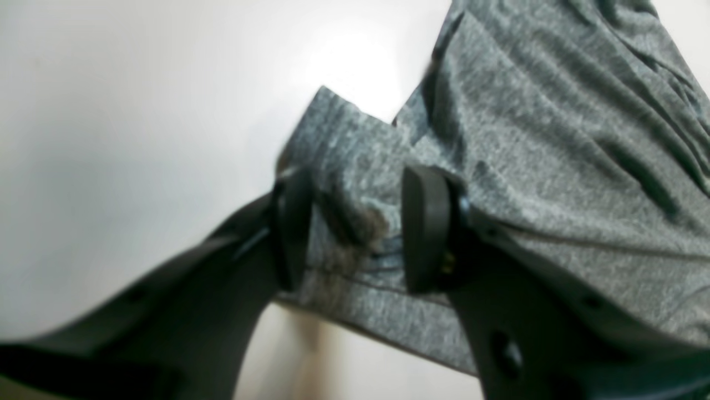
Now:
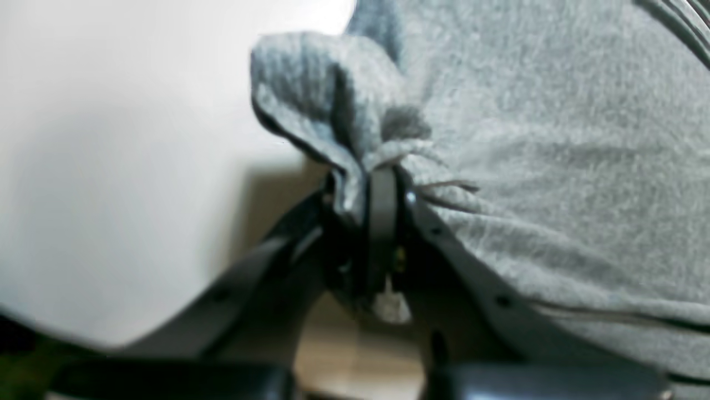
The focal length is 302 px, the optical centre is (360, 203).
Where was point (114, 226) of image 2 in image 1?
out of view
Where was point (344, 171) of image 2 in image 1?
moved
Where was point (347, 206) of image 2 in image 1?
moved
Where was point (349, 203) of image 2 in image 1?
moved
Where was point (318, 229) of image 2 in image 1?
on the gripper
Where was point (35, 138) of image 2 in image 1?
out of view
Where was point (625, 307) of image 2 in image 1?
out of view
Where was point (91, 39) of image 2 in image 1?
out of view
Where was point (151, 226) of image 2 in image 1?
out of view
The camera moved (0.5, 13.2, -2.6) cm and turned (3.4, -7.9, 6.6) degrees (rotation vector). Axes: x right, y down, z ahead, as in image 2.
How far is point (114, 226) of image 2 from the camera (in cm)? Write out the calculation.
Match in image 1: out of view, so can't triangulate
Estimated depth ≈ 16.1 cm
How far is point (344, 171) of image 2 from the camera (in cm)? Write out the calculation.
Match in image 1: it moved, so can't triangulate
Estimated depth ≈ 10.0 cm
